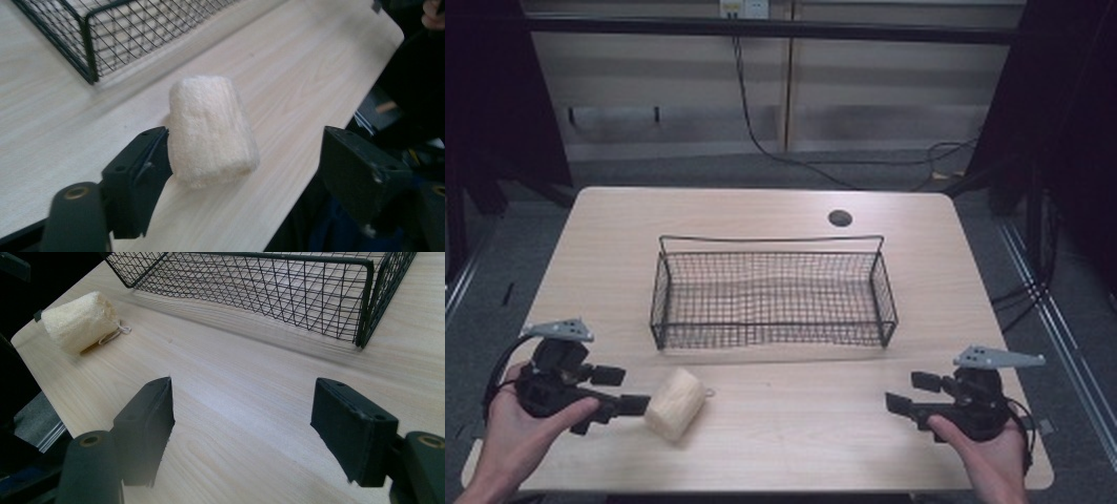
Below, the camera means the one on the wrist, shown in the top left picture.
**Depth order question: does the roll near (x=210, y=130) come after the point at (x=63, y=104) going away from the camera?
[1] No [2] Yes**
[1] No

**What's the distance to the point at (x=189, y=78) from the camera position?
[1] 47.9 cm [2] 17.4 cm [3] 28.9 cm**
[2] 17.4 cm

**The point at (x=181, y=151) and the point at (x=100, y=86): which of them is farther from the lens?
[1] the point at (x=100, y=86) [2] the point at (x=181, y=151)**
[1] the point at (x=100, y=86)

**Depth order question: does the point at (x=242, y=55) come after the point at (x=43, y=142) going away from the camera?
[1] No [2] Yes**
[2] Yes

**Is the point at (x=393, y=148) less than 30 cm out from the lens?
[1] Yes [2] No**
[2] No

